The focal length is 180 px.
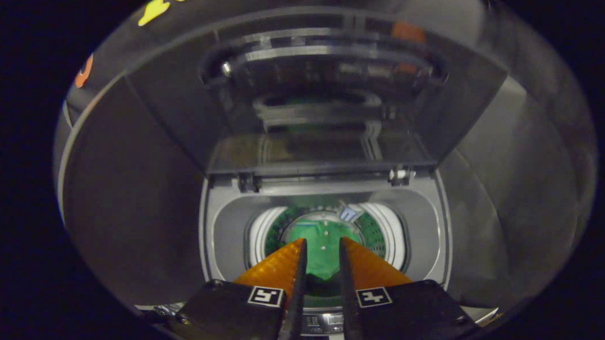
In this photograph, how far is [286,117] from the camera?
0.509ft

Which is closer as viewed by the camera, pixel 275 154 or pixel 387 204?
pixel 275 154

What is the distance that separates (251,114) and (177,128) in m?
0.094

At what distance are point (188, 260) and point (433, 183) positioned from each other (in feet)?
1.261

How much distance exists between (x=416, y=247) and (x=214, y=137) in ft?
0.988

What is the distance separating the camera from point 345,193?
0.216 metres

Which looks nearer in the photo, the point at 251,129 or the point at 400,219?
the point at 251,129

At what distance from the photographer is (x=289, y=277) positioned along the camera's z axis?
87 mm

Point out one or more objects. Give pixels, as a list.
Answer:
- raised lid (323, 98)
- open washing machine (323, 229)

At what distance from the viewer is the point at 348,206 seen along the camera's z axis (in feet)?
0.795

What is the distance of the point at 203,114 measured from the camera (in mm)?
149

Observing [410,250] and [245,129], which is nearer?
[245,129]

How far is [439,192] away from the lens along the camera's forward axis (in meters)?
0.200

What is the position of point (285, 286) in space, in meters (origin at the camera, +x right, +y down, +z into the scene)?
(-0.012, 0.071, 0.079)

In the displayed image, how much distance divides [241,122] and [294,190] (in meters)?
0.110

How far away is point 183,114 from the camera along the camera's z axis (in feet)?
0.481

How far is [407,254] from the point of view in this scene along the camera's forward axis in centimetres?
20.5

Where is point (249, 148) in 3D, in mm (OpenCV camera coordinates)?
(-58, -27, 192)
